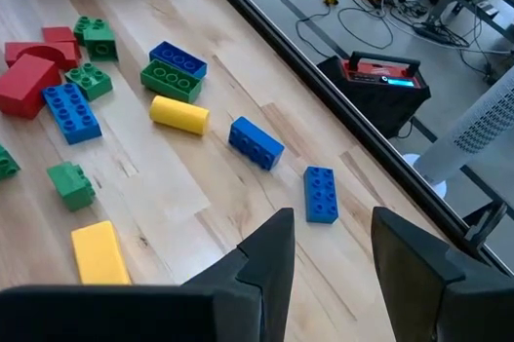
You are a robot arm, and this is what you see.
(1) If pixels are streamed from the bottom row upward, does the yellow block near (x=102, y=268) arrive before the blue block near (x=67, y=103)?
Solution: yes
(2) If this photo were flipped vertically, which side would the yellow cylinder near (x=174, y=113) be on, left or right?
Solution: left
(3) If the yellow cylinder near (x=174, y=113) is going to bump into the blue block near (x=67, y=103) by moving sideways, it has to move which way in the picture, right or left?
Solution: left
(4) Using top-left origin pixel coordinates, which of the yellow block near (x=102, y=268) or the blue block near (x=67, y=103) has the maximum vertical coordinate?
Solution: the yellow block
